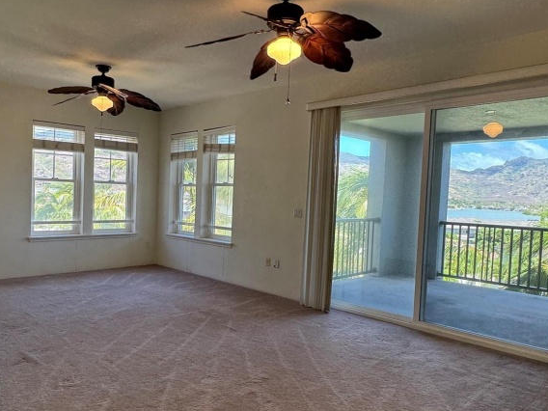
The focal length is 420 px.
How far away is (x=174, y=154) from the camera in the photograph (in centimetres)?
706

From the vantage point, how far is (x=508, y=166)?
384 centimetres

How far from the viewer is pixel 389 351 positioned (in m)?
3.60

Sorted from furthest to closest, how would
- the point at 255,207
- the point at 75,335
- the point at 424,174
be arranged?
the point at 255,207
the point at 424,174
the point at 75,335

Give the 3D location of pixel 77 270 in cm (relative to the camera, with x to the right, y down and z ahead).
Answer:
(-303, 100, 639)

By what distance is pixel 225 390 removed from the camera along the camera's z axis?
2.75 m

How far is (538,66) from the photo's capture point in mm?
3469

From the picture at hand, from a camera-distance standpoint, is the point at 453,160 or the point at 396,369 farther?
the point at 453,160

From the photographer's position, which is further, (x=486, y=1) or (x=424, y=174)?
(x=424, y=174)

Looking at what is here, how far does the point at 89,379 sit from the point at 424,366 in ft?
8.09

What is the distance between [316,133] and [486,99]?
1769 millimetres

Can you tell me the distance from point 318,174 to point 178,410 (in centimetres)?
308

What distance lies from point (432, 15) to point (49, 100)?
5187 mm

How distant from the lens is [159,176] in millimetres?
7315

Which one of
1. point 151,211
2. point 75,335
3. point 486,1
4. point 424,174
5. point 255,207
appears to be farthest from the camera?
point 151,211

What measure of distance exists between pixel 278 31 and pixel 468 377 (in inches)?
110

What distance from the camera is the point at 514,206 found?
12.5 ft

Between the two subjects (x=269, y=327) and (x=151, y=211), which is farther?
(x=151, y=211)

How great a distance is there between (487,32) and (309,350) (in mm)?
3017

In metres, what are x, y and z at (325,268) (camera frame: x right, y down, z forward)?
(0.58, 0.72, 4.81)

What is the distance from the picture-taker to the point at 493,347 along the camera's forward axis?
12.3 ft

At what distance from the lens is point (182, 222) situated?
23.1 feet

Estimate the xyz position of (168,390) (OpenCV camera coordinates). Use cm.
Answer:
(-69, 120, 270)
